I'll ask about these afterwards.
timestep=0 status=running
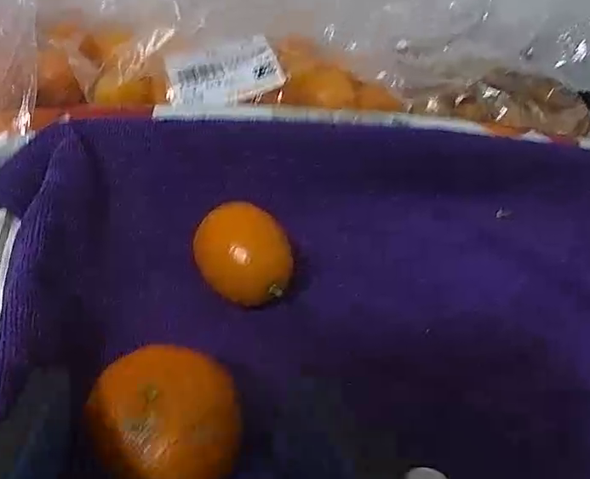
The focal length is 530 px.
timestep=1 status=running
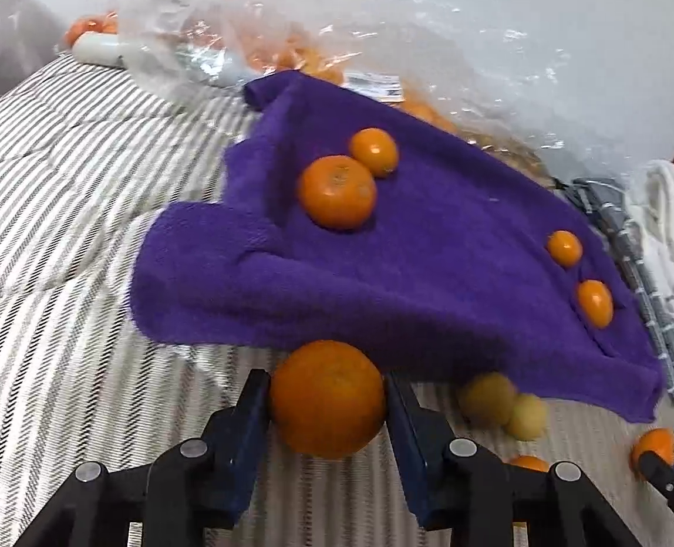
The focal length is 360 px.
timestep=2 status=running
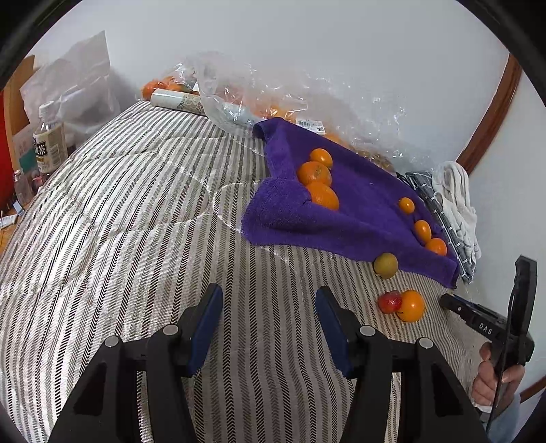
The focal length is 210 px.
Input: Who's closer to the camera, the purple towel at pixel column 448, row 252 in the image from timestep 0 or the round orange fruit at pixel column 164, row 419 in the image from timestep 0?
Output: The round orange fruit.
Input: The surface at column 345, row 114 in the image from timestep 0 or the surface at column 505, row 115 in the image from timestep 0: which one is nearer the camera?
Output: The surface at column 345, row 114 in the image from timestep 0.
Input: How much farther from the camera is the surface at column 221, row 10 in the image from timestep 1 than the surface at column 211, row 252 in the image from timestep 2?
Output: 4.1 in.
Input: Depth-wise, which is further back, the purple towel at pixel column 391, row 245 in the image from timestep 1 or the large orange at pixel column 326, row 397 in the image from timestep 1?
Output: The purple towel.
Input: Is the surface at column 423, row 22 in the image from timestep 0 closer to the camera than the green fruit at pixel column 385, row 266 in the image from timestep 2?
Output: No.
